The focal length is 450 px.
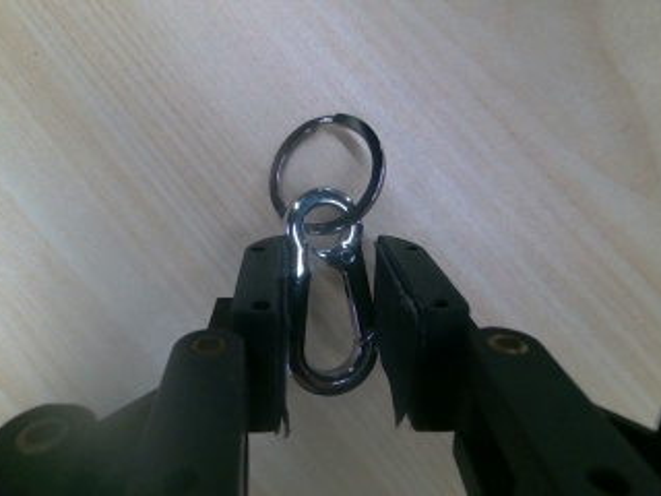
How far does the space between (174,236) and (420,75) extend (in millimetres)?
76

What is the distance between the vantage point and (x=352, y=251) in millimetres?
96

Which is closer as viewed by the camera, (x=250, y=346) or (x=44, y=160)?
(x=250, y=346)

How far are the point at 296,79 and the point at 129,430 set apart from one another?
0.089 meters

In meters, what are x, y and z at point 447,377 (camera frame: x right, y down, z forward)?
(0.020, 0.022, 0.078)

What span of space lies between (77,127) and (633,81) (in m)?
0.142

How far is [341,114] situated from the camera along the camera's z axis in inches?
4.52

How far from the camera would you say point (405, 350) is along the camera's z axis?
0.082m

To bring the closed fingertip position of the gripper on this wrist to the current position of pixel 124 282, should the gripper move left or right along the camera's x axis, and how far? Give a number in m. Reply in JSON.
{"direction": "left", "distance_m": 0.055}

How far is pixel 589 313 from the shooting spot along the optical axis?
0.125 metres

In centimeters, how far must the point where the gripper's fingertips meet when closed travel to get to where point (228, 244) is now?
2.8

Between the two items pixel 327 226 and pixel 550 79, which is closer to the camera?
pixel 327 226

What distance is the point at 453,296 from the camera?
0.260ft

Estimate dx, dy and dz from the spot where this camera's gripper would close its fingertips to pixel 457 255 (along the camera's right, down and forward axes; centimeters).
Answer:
(3.4, -0.7, 0.8)

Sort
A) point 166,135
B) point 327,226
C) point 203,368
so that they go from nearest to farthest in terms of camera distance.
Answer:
point 203,368 → point 327,226 → point 166,135

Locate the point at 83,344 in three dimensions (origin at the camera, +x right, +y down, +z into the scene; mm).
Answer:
(-69, 27, 119)

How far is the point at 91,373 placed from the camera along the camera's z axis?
0.392 feet

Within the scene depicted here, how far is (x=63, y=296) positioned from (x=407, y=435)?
0.103m

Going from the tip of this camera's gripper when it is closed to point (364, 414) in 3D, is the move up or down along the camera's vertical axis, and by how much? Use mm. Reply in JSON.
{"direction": "down", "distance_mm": 37}

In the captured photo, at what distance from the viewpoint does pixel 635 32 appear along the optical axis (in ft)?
0.384

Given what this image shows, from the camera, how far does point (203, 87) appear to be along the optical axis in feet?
0.370

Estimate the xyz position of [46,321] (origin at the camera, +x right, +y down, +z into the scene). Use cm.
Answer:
(-7.9, 2.0, 11.7)

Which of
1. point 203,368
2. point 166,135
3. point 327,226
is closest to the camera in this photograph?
point 203,368

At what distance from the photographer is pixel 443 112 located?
11.7 centimetres

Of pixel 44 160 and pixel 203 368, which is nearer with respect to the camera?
pixel 203 368

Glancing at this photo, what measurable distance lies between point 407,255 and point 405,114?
0.043m

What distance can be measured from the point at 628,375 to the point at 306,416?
87 mm
